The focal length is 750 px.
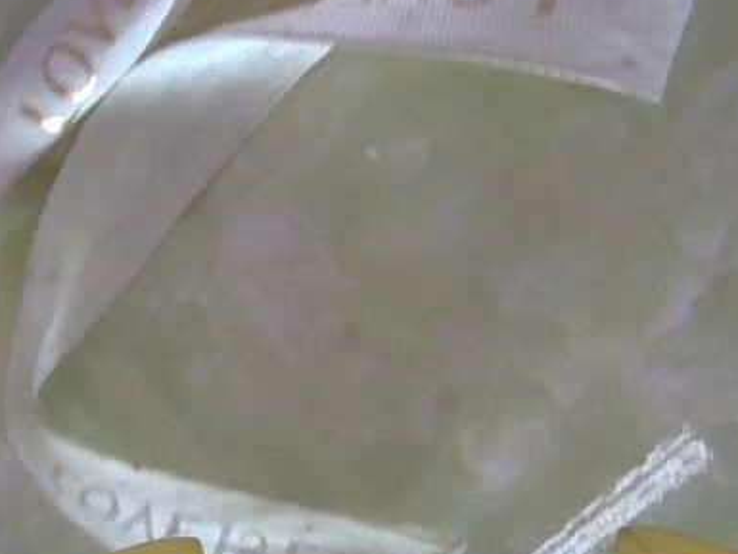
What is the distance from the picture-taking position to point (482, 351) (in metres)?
0.15

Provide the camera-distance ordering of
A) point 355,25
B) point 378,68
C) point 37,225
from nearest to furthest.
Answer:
point 355,25 < point 378,68 < point 37,225

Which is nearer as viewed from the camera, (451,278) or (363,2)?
(363,2)

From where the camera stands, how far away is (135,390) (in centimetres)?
16.6

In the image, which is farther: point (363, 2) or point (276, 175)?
point (276, 175)

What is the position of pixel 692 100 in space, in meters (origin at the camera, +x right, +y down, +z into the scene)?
(0.057, -0.031, 0.129)

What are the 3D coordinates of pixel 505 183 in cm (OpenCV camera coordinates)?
(2.5, -1.8, 13.9)

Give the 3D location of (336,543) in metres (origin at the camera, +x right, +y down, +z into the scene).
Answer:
(-0.007, 0.058, 0.164)

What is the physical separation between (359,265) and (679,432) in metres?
0.07

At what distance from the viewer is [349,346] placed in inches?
6.04

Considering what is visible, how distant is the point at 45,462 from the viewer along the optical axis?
17.6 centimetres

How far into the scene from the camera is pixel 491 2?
0.335ft

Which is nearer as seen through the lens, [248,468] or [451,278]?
[451,278]

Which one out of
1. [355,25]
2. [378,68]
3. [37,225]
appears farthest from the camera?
[37,225]

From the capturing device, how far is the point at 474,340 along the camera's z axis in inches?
5.83

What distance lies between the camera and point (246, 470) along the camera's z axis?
166 mm

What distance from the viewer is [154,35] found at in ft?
0.43

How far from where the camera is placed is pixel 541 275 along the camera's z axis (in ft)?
0.47

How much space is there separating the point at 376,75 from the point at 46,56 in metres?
0.06

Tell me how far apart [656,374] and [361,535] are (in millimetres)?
72

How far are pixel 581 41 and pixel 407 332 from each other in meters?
0.07

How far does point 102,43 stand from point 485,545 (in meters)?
0.12
